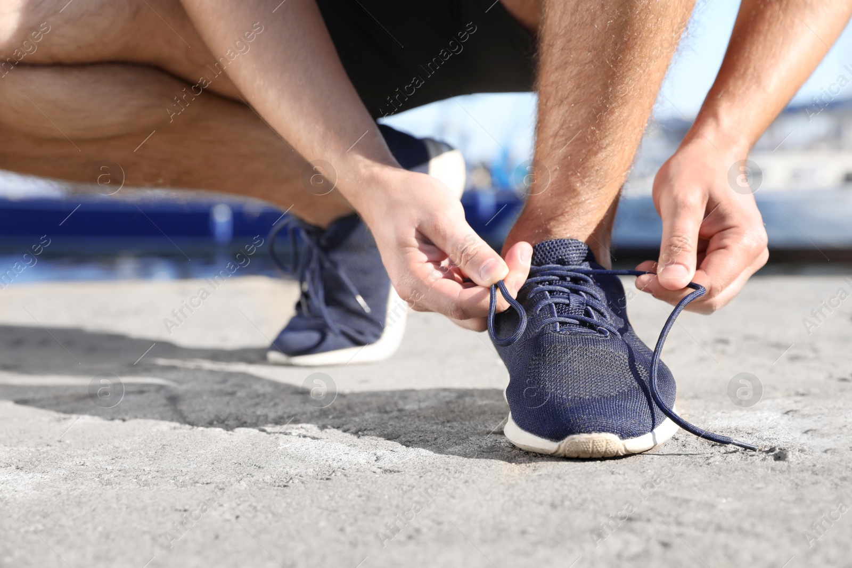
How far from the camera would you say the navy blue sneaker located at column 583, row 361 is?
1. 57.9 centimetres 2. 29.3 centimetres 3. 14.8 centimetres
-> 1
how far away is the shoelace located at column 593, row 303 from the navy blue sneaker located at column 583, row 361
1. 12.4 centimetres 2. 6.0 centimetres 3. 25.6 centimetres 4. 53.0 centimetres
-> 2
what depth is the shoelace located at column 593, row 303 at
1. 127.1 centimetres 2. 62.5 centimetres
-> 2
